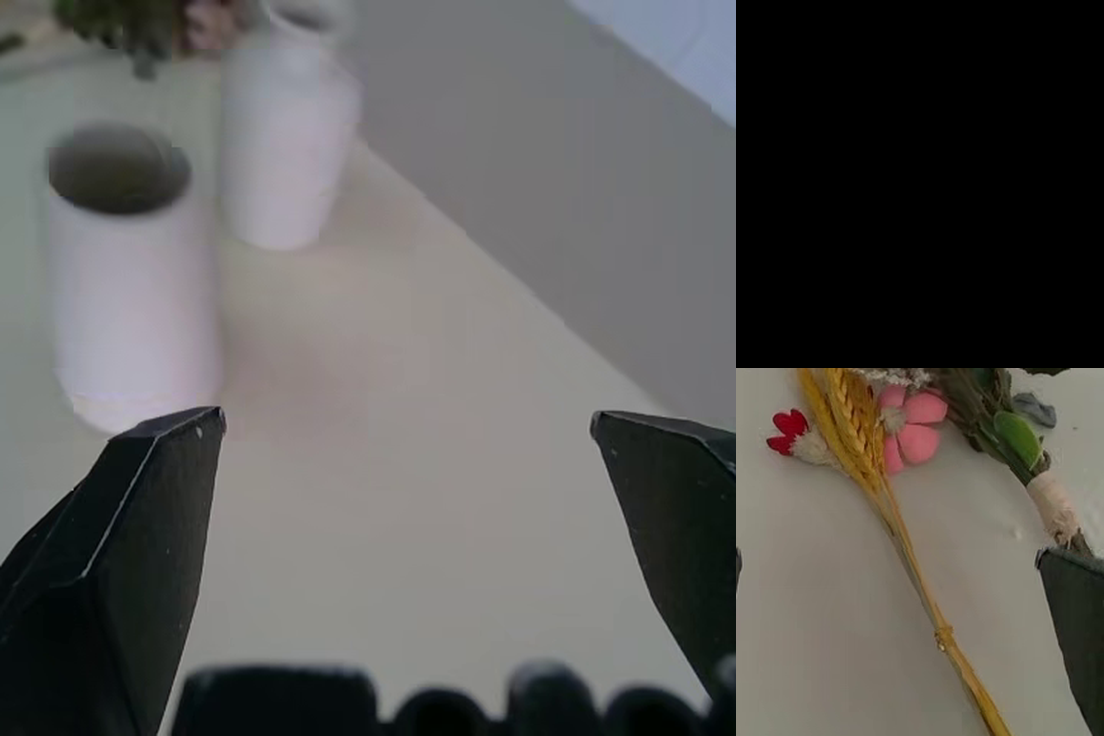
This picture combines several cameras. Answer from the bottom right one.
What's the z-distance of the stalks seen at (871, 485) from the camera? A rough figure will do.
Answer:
approx. 0.26 m
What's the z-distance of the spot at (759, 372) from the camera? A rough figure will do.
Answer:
approx. 0.32 m
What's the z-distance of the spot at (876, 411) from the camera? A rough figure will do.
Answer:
approx. 0.26 m
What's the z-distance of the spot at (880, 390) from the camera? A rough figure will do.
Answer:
approx. 0.26 m
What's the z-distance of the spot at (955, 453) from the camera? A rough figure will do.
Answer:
approx. 0.29 m
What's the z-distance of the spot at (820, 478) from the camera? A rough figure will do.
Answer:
approx. 0.28 m
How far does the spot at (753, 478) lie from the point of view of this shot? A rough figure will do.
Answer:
approx. 0.28 m
